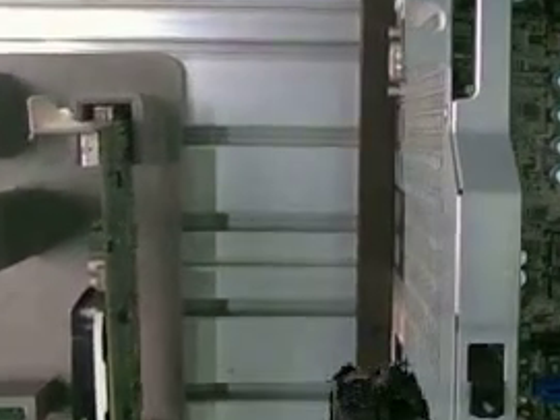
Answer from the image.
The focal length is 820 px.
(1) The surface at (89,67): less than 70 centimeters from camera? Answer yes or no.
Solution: yes
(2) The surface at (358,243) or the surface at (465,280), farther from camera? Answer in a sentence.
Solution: The surface at (358,243) is farther.
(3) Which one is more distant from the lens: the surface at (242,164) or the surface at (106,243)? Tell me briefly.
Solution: The surface at (242,164).
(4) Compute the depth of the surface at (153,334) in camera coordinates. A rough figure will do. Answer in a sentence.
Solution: Its depth is about 38 centimeters.
